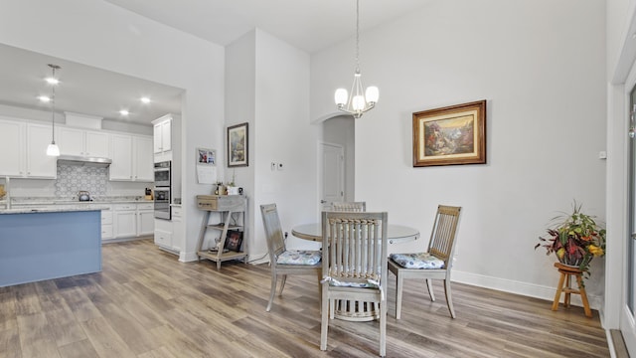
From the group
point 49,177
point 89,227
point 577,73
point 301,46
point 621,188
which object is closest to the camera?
point 621,188

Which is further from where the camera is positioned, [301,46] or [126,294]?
[301,46]

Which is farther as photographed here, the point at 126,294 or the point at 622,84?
the point at 126,294

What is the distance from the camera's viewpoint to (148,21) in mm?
4219

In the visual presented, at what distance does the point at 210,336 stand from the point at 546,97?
12.3 feet

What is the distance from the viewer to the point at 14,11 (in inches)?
127

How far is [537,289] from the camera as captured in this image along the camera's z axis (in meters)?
3.05

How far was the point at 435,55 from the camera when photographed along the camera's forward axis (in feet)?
12.4

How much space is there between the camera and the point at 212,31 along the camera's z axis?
15.1ft

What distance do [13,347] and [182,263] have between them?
7.99ft

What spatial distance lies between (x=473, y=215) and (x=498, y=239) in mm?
346

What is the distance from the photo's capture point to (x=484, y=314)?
8.73ft

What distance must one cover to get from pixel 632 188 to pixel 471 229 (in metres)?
1.51

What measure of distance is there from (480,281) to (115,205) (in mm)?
6800

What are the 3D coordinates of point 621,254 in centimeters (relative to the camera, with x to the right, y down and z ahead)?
(223, 55, 223)

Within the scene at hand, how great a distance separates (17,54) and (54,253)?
7.77 feet

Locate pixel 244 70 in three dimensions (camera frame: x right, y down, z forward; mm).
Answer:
(-1141, -1700, 4746)

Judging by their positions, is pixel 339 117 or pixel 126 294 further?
pixel 339 117

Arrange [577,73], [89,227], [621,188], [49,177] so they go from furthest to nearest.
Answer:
[49,177] > [89,227] > [577,73] > [621,188]

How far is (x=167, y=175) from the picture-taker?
545 centimetres

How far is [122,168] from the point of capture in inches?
271

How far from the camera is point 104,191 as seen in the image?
7.02 m

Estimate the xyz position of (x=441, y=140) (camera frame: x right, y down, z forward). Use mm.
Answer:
(1505, -465, 3695)
